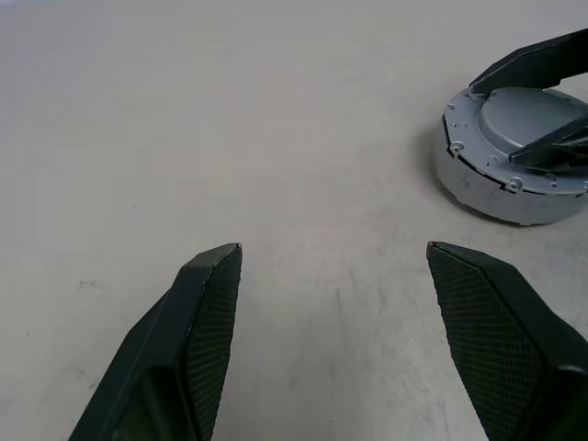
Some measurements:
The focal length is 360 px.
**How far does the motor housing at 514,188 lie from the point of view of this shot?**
Around 0.178 m.

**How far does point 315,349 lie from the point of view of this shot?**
Around 0.153 m.

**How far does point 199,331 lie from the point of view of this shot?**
Around 0.066 m.

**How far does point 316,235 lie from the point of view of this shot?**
Around 0.193 m.

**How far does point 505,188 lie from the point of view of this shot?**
Around 0.180 m.

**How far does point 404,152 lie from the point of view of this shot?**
Around 0.233 m.

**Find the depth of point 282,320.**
0.163 m.

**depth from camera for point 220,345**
Depth: 0.078 m.

